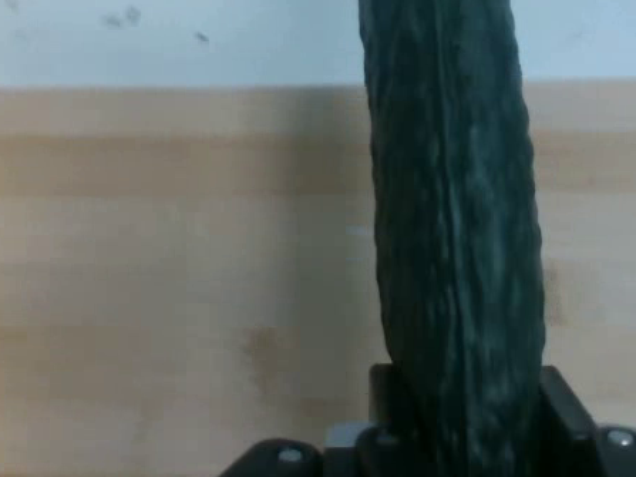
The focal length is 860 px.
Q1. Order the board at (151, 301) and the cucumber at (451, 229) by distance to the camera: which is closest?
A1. the cucumber

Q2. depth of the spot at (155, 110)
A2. Maybe 313mm.

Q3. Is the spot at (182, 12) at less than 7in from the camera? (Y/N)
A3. N

